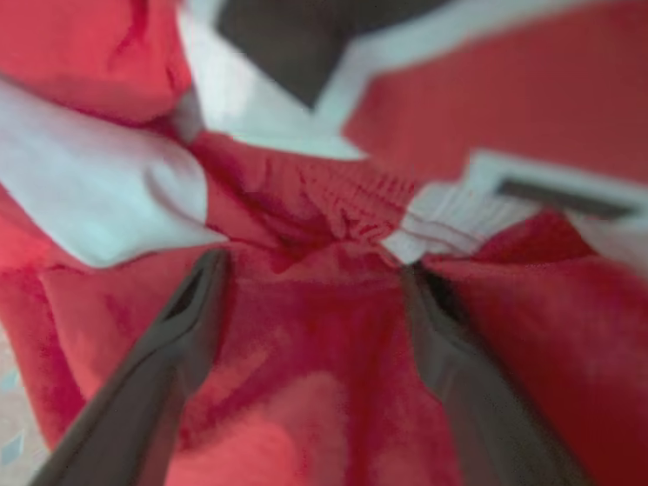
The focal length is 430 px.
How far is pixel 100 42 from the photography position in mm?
73

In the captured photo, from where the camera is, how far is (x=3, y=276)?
0.101m

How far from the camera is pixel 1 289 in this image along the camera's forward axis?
0.101 meters

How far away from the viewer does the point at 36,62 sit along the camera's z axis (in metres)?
0.073

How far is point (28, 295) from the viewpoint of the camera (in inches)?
4.06

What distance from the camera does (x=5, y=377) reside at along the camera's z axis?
4.41 inches

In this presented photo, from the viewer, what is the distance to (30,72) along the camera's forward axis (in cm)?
7.5
